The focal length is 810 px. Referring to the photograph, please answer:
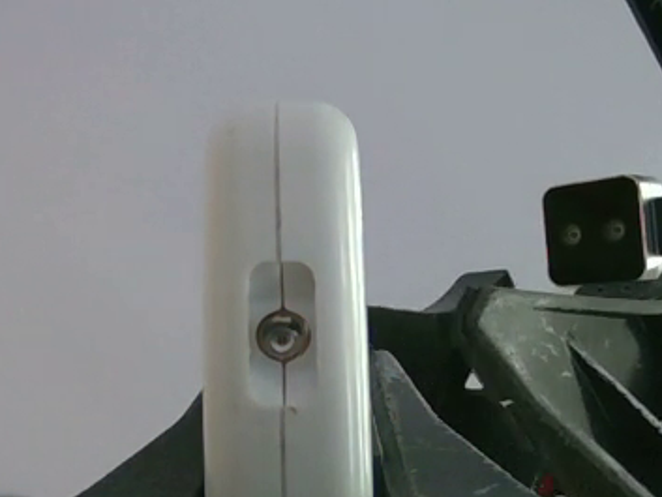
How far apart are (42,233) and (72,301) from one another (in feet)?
0.249

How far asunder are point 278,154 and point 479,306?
0.109 m

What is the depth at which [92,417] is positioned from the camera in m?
0.816

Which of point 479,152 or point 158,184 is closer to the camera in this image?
point 158,184

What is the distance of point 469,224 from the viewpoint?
0.896 meters

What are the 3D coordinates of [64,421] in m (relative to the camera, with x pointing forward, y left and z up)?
(0.811, 0.270, -0.175)

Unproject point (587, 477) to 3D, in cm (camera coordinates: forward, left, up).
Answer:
(19.4, -6.1, -5.5)

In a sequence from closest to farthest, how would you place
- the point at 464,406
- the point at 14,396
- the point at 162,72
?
the point at 464,406 < the point at 14,396 < the point at 162,72

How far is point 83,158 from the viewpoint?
2.748 ft

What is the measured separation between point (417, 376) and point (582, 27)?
78.4 cm

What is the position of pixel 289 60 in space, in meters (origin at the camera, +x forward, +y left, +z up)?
(0.881, 0.045, 0.202)

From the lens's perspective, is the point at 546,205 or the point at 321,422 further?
the point at 546,205

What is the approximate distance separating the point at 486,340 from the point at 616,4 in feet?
2.856

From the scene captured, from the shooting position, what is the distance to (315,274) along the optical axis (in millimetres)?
85

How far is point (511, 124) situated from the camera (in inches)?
35.96

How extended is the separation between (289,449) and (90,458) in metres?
0.792

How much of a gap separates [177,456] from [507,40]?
2.931ft

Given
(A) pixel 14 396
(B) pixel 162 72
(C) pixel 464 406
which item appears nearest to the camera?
(C) pixel 464 406

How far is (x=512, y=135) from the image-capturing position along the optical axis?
0.913 meters

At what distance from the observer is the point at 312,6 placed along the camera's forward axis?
2.920 feet

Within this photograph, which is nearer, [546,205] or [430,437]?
[430,437]

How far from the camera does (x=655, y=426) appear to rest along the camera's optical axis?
21.4 cm

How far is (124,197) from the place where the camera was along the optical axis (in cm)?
84.1
